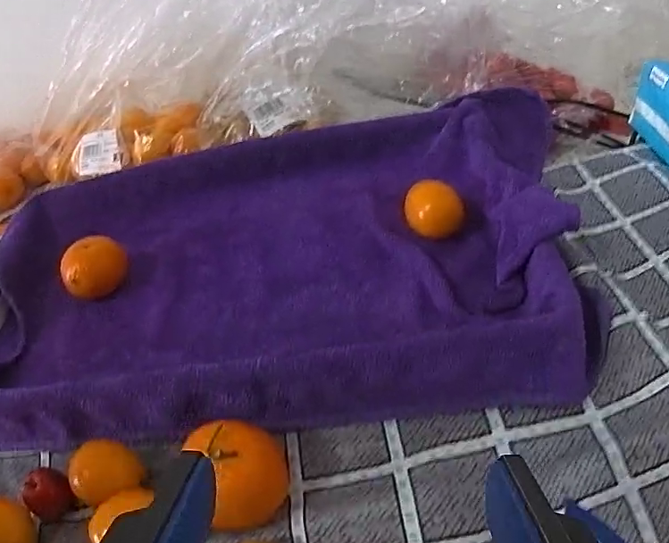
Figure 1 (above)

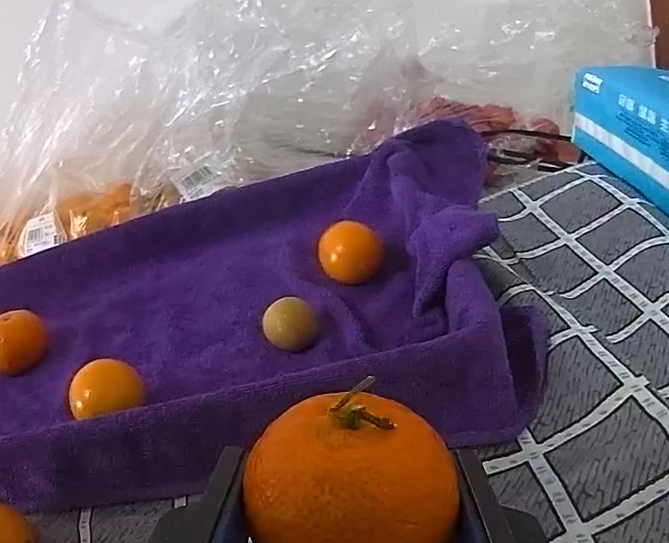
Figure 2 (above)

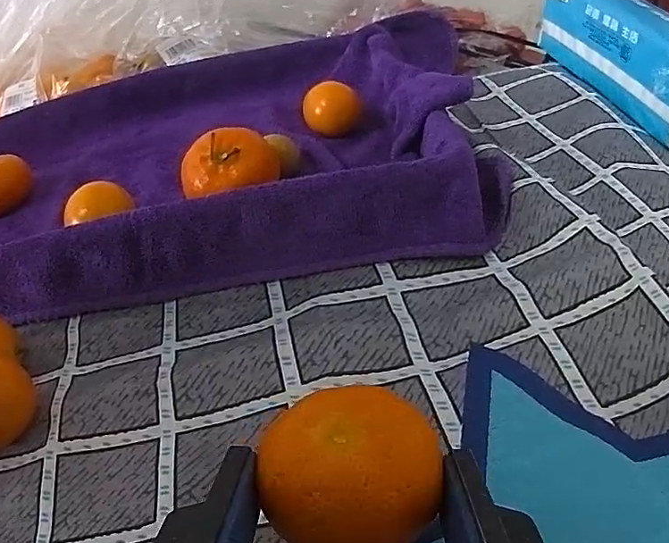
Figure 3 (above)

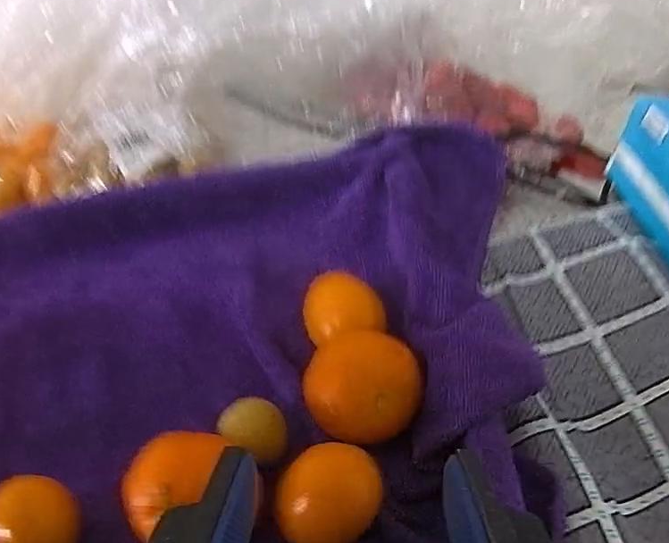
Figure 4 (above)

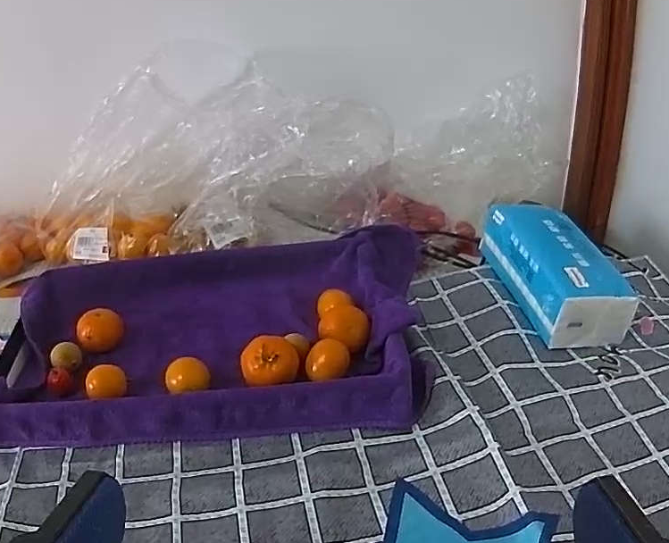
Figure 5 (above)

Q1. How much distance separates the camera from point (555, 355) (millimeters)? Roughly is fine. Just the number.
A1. 424

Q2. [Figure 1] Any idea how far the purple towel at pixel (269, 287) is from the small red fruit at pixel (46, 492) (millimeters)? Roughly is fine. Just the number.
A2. 155

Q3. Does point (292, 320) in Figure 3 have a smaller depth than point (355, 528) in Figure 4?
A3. No.

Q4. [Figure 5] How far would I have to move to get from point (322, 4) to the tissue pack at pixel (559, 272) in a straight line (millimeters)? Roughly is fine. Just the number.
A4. 405

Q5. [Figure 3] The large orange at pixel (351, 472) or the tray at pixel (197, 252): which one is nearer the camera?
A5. large orange

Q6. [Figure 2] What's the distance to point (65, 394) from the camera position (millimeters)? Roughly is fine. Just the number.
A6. 253

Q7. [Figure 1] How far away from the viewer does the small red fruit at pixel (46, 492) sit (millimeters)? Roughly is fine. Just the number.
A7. 200

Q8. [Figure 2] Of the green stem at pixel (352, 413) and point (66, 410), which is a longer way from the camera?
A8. point (66, 410)

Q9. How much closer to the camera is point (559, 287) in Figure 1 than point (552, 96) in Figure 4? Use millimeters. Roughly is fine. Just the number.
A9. 113

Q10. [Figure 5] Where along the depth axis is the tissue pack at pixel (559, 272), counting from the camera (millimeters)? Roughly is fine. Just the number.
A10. 424

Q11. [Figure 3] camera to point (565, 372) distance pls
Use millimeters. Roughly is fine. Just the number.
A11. 156

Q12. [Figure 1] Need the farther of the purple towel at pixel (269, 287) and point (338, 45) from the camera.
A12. point (338, 45)

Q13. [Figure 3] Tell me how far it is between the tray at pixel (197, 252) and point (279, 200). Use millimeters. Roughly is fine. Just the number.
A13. 36

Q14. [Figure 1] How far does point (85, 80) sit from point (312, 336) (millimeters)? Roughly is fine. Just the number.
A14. 330

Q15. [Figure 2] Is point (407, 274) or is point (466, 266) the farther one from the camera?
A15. point (407, 274)

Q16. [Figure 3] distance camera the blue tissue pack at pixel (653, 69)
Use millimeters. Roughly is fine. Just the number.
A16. 249

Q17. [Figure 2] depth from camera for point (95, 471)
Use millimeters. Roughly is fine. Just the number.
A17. 180

